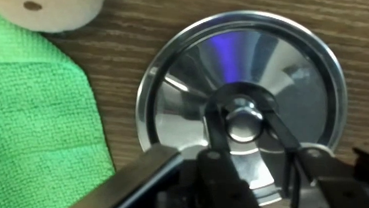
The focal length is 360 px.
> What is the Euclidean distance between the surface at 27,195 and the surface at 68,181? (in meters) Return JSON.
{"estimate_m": 0.022}
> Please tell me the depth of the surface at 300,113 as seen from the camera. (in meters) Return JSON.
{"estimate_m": 0.173}
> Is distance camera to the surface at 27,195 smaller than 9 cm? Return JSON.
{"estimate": false}
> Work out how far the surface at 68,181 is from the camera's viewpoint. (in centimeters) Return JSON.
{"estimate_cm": 18.5}
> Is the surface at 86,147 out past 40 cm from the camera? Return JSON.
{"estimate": false}
